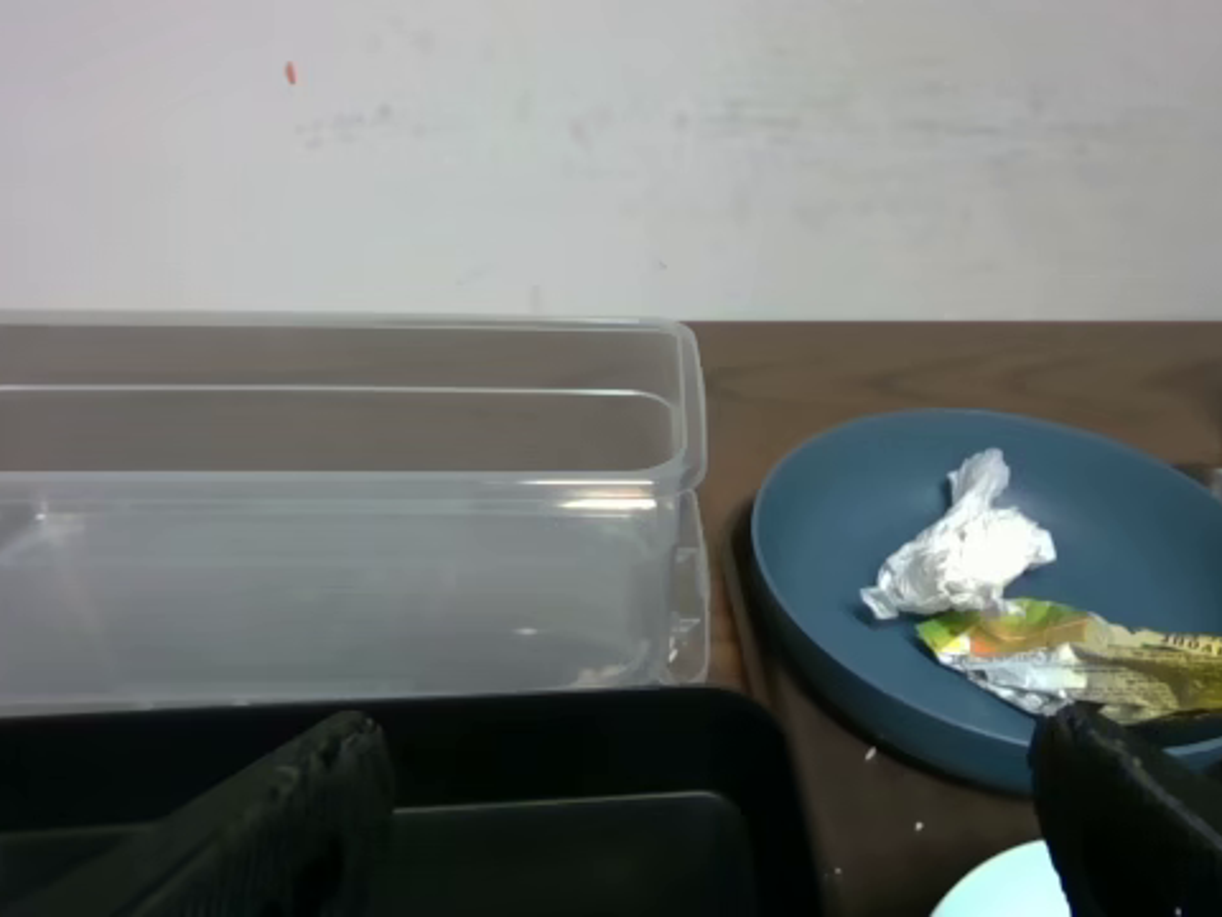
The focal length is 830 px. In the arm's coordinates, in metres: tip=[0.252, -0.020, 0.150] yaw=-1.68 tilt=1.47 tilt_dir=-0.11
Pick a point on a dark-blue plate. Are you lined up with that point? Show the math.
Dark-blue plate: pixel (1167, 564)
Where the gripper would land, going straight down: below the image
Error right in the image ≈ 0.201 m
Error up in the image ≈ 0.208 m
Image right, in the arm's axes = (cos(yaw), sin(yaw)) = (cos(-1.68), sin(-1.68)) = (-0.109, -0.994)
Image up, in the arm's axes = (-sin(yaw), cos(yaw)) = (0.994, -0.109)
Move = error right × image right + error up × image up = 0.201 × (-0.109, -0.994) + 0.208 × (0.994, -0.109) = (0.185, -0.222) m
Target = tip + move = (0.252, -0.020) + (0.185, -0.222) = (0.437, -0.242) m
Distance to move = √(0.185² + (-0.222)²) = 0.289 m
Lined up (within 0.02 m)? 0.289 ≥ 0.02, so no
